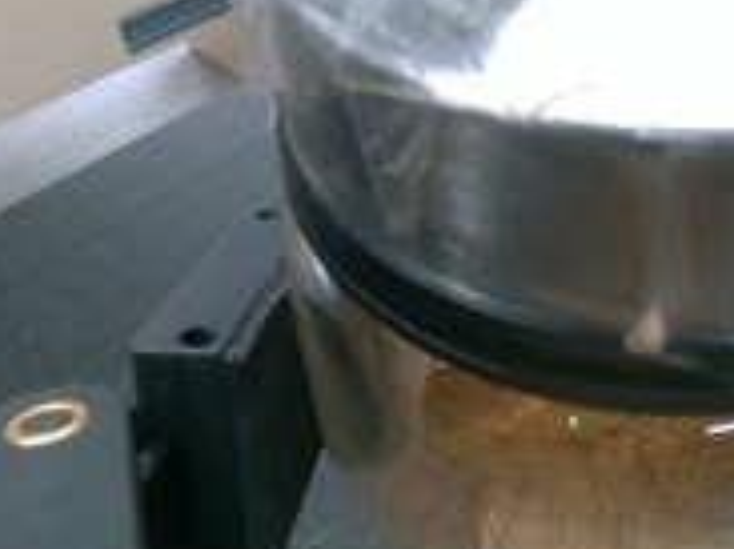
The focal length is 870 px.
Input: Check whether the distance from the camera to point (86, 218) is below 10 cm.
A. No B. Yes
Output: A. No
Input: Depth ordering question: point (122, 94) in front of point (719, 466) relative to the camera?
A. Yes B. No
Output: B. No
Input: Nearer to camera: point (631, 402), or point (174, 254)?
A. point (631, 402) B. point (174, 254)
Output: A. point (631, 402)
